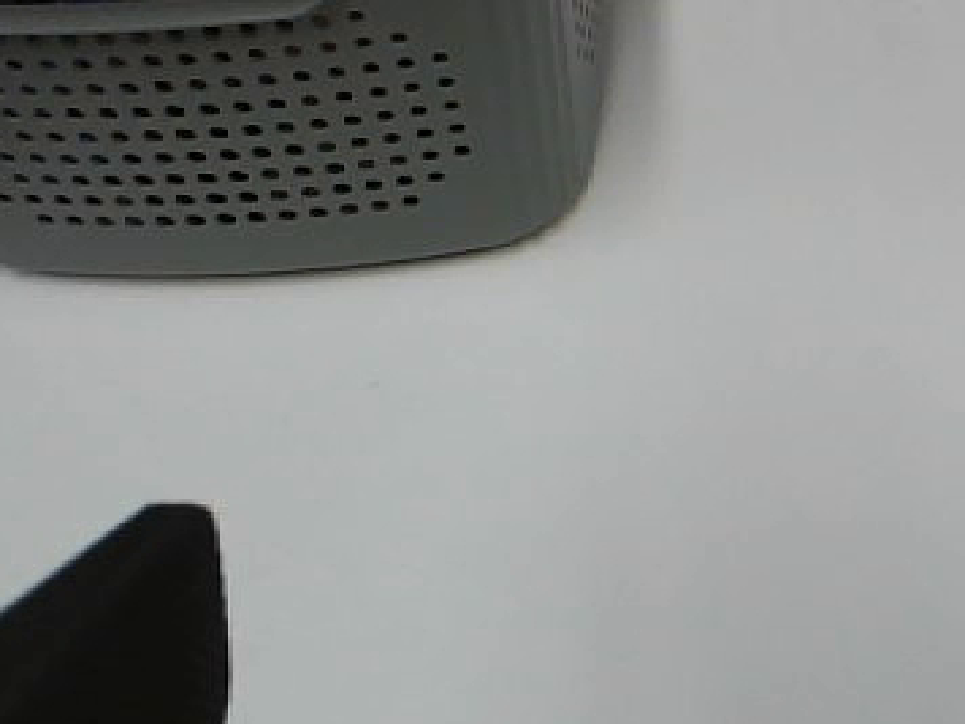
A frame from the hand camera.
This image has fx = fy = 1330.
| finger-to-grey basket at <264, 61> gap | 30.4 cm |
